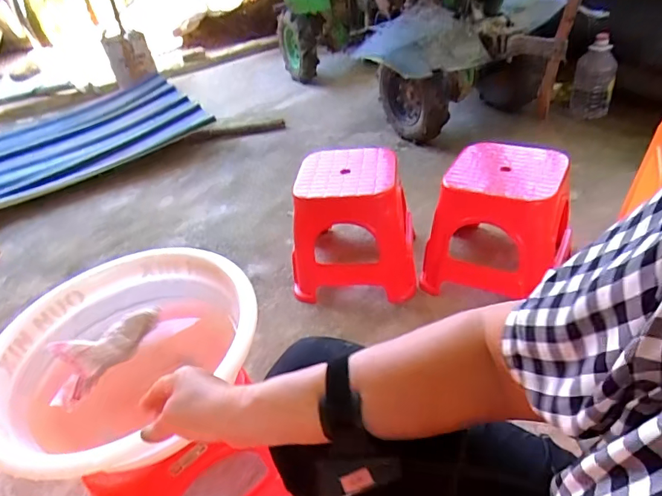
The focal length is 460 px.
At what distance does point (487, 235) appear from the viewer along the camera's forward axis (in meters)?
1.408

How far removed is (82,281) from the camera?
2.507 ft

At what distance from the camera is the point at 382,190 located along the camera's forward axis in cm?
112.3

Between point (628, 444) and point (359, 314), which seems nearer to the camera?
point (628, 444)

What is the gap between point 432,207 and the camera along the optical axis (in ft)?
5.138

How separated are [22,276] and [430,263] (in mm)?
1241

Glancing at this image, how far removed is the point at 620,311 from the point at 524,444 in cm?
23.6

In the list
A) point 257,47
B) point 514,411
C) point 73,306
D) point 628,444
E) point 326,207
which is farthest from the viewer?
point 257,47

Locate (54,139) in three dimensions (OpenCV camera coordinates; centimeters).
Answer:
(-141.1, -55.2, 235.8)

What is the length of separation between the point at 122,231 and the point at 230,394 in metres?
1.401

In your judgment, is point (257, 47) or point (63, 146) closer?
point (63, 146)

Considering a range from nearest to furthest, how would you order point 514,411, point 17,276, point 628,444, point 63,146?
point 628,444 < point 514,411 < point 17,276 < point 63,146

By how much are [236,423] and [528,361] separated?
24.4cm

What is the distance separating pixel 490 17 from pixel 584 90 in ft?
2.090

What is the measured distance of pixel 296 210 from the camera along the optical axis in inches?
46.15

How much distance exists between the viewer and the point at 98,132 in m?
2.293

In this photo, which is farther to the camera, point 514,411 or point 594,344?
point 514,411

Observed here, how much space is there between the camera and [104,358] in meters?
0.664

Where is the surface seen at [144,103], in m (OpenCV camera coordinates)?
(-0.941, -0.728, 2.331)

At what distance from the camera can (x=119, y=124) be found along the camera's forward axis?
2.284m

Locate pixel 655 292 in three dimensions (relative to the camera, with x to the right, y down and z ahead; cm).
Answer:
(15.4, 2.1, 22.0)

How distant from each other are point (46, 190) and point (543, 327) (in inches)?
80.16

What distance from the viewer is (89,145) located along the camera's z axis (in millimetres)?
2201
